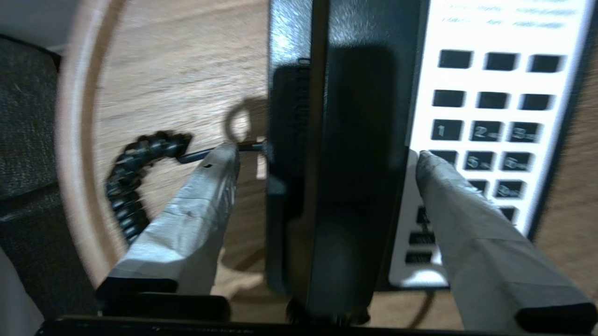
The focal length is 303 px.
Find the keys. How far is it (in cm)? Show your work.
Location: (495, 131)
Edges: (472, 131), (500, 131)
Size in the image = 500 - 472 = 28 px
Physical size ≈ 1.5 cm
Distance from the camera = focal length · physical size / size in the image = 303 · 1.5 / 28 = 16.2 cm
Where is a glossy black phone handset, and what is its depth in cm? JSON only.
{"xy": [354, 162], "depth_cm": 11.9}
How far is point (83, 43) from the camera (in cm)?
16.9
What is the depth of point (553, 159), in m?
0.16
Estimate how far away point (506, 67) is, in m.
0.15
